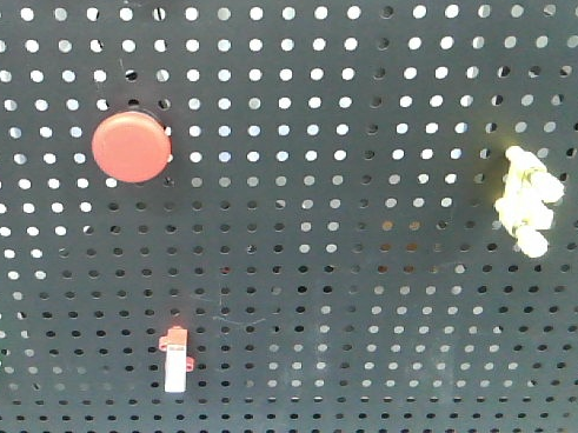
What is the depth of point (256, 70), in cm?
29.4
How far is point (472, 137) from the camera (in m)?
0.315
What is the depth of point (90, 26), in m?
0.282
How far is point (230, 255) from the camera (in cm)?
34.6
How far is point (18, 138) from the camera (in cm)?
30.9
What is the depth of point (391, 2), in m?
0.281
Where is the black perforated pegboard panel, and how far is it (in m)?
(341, 68), 0.294 m
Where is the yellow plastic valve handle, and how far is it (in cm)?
(524, 210), 30.0 cm
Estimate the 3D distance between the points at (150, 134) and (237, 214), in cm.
7.9
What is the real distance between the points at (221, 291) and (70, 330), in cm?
10.1
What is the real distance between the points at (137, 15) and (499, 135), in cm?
20.3
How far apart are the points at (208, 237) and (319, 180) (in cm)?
7.3
